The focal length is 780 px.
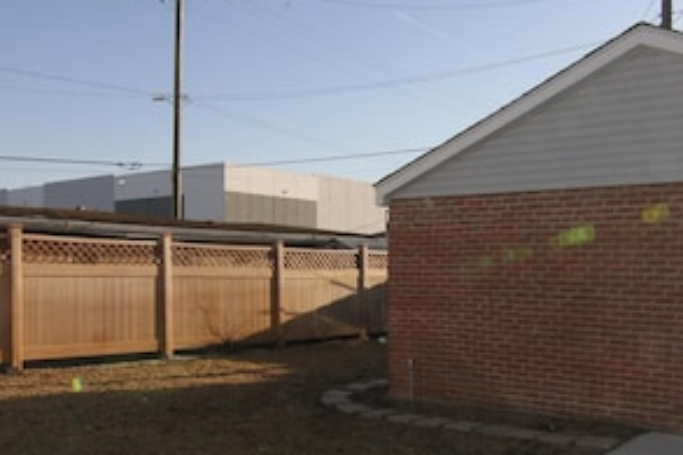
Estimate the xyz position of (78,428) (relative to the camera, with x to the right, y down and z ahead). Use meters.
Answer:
(-2.65, 2.04, 8.01)

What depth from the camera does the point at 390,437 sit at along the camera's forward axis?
24.2 feet

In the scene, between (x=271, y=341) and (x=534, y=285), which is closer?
(x=534, y=285)

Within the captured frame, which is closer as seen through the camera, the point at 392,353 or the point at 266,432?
the point at 266,432

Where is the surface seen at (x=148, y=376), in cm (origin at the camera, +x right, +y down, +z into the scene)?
(-283, 222, 1164)

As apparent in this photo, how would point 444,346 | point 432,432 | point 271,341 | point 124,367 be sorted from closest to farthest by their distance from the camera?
1. point 432,432
2. point 444,346
3. point 124,367
4. point 271,341

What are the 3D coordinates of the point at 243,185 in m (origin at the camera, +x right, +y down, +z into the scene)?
(-5.40, -2.29, 44.61)

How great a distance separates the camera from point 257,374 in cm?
1204

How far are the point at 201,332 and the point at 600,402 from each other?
27.3ft

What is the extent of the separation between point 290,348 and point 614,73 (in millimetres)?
9507

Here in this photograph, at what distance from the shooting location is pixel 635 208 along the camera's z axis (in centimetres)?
768

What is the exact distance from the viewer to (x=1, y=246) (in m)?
11.9

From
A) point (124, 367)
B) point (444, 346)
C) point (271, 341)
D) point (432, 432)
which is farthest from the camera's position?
point (271, 341)

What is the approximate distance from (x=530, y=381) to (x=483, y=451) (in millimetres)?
1844

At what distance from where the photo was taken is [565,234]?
26.8ft

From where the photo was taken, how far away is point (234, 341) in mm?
14845

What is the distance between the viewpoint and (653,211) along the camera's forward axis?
7535 millimetres

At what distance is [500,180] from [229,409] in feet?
13.4

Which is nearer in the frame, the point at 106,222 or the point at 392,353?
the point at 392,353

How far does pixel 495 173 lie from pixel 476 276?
120 cm

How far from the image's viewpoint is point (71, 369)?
484 inches

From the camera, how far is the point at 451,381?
9.11 meters

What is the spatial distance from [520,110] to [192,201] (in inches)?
1503
